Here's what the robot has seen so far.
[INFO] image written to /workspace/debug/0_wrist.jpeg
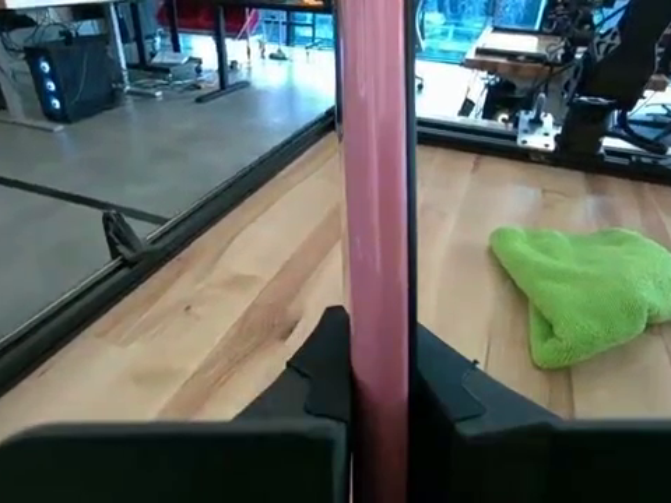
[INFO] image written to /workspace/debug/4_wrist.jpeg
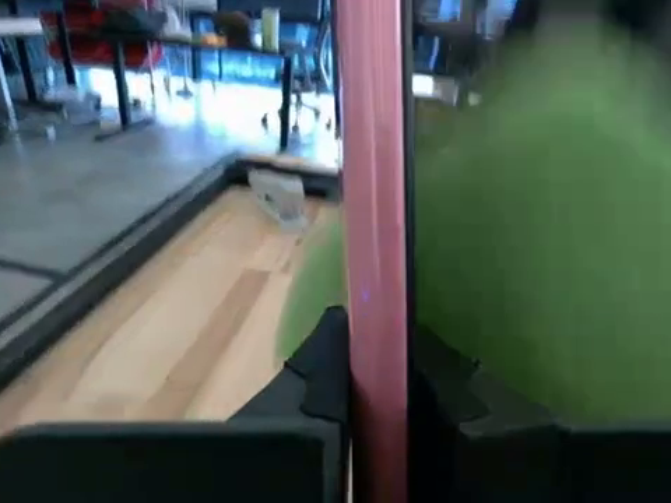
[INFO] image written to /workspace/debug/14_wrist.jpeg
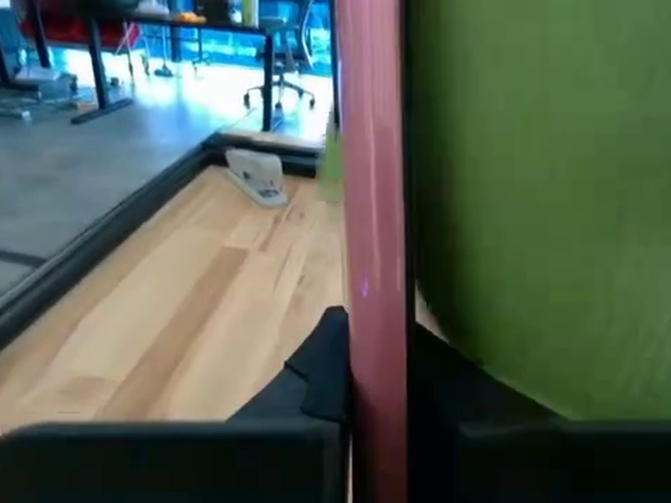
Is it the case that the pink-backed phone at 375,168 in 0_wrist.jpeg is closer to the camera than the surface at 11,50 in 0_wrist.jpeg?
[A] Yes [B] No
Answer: [A]
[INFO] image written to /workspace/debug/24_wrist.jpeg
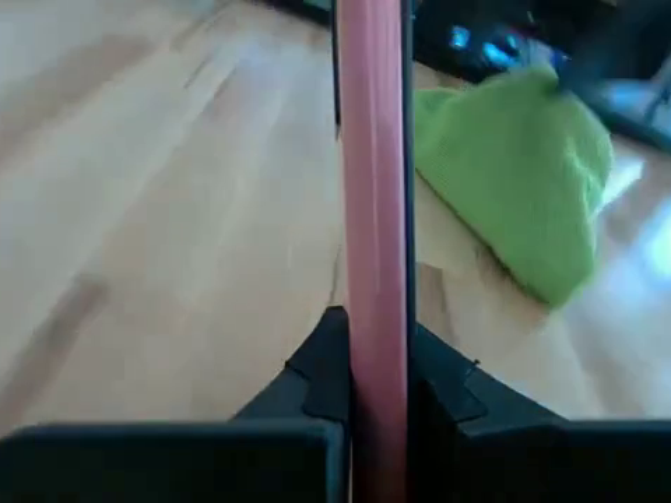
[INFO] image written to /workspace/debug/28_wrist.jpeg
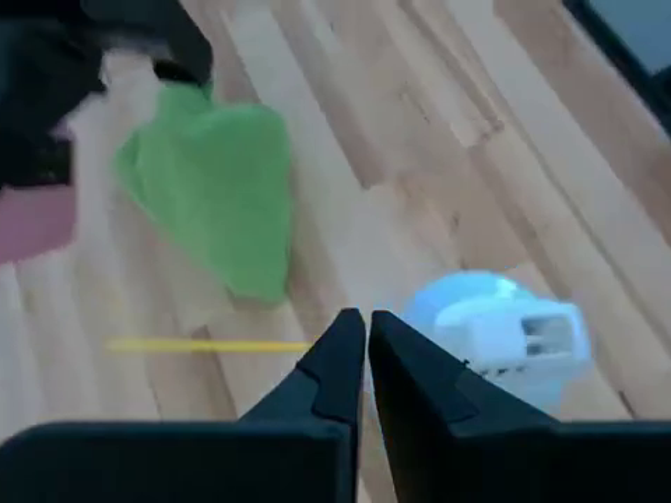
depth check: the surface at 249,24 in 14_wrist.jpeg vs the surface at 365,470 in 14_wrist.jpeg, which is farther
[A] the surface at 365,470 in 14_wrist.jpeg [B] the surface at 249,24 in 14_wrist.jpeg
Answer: [B]
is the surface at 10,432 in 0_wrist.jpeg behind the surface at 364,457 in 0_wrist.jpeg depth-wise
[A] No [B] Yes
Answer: [B]
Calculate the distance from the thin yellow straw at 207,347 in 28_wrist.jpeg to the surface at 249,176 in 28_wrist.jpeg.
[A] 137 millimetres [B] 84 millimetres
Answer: [A]
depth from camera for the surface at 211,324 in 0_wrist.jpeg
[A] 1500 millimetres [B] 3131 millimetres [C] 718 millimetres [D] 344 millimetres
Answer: [D]
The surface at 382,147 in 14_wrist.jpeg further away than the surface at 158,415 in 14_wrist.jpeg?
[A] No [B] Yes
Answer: [A]
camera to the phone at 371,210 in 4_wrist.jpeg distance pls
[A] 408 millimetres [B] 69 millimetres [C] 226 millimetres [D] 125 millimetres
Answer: [B]
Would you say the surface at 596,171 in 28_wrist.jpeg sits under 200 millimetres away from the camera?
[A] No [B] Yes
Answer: [A]
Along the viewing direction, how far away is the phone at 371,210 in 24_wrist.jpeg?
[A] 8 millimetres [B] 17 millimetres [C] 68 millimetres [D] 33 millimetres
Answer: [C]
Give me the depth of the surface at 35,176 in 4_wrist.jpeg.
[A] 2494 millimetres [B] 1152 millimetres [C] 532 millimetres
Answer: [A]
